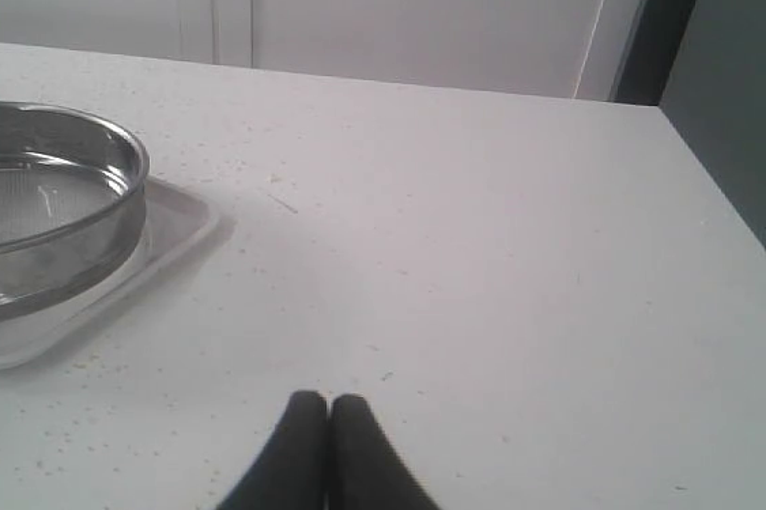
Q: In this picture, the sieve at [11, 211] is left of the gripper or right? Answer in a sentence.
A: To bring the tool in line with the sieve at [11, 211], nudge it left.
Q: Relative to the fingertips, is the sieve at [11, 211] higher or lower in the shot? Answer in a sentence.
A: The sieve at [11, 211] is higher in the shot.
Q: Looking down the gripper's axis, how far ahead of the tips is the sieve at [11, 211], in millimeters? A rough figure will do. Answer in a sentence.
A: Moving straight along its axis, the tool tip reaches the level of the sieve at [11, 211] after 340 mm.
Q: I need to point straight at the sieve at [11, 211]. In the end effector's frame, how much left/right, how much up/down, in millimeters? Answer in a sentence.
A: The alignment correction needed for the sieve at [11, 211] in the tool frame is 209 mm left and 54 mm down.
